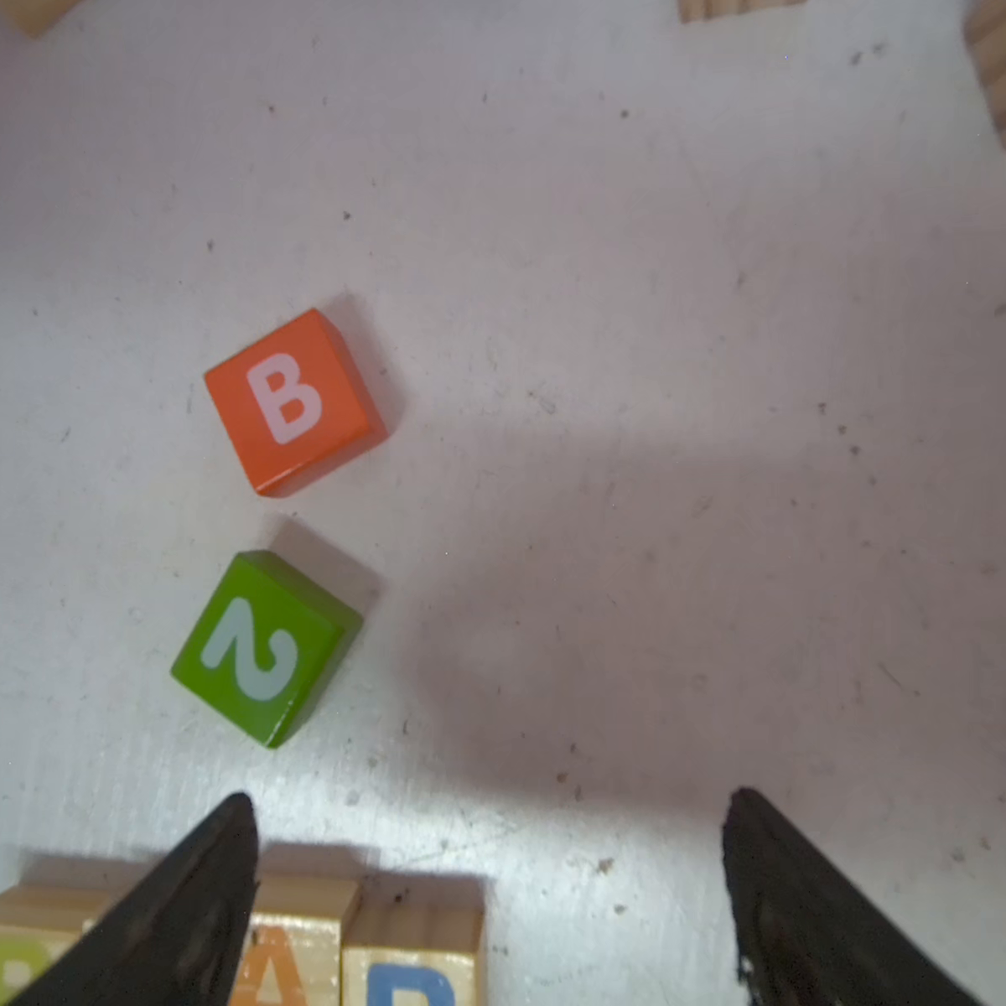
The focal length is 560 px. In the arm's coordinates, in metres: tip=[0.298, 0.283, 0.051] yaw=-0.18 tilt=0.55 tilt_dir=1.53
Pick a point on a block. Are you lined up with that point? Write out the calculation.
Block: at (292, 400)
Spot straight below the gripper: (521, 740)
Offset right in the image ≈ -0.052 m
Offset up in the image ≈ 0.075 m
Image right, in the arm's axes = (cos(yaw), sin(yaw)) = (cos(-0.18), sin(-0.18)) = (0.984, -0.179)
Image up, in the arm's axes = (-sin(yaw), cos(yaw)) = (0.179, 0.984)
Move = offset right × image right + offset up × image up = -0.052 × (0.984, -0.179) + 0.075 × (0.179, 0.984) = (-0.038, 0.083) m
Goal = tip + move = (0.298, 0.283) + (-0.038, 0.083) = (0.260, 0.366) m
Distance to move = √((-0.038)² + 0.083²) = 0.091 m
Lined up (within 0.02 m)? 0.091 ≥ 0.02, so no
